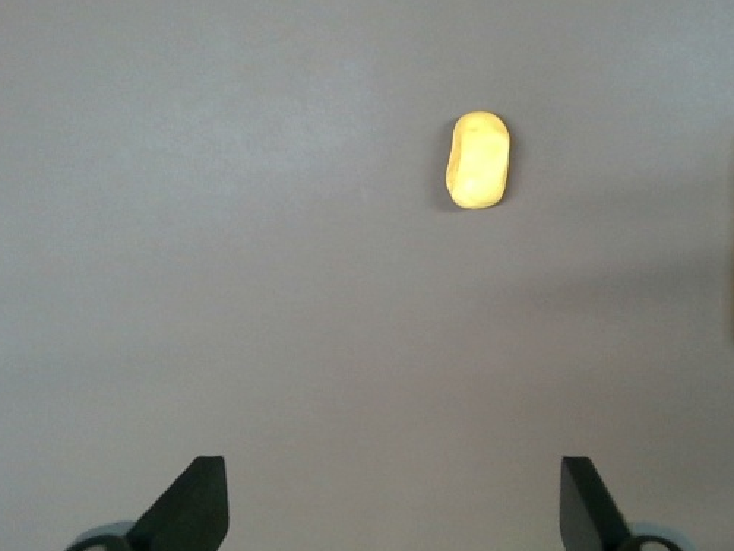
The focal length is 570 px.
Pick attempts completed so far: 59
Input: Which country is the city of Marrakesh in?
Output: Marrakesh is in Morocco.
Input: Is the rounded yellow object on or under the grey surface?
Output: On
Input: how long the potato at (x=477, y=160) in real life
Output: 9.3 cm
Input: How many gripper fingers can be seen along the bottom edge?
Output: There are two gripper fingers in view.
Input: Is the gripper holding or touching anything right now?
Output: No, nothing at all.
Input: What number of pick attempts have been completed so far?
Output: 59 pick attempts
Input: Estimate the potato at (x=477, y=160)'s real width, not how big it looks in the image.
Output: 5.9 cm
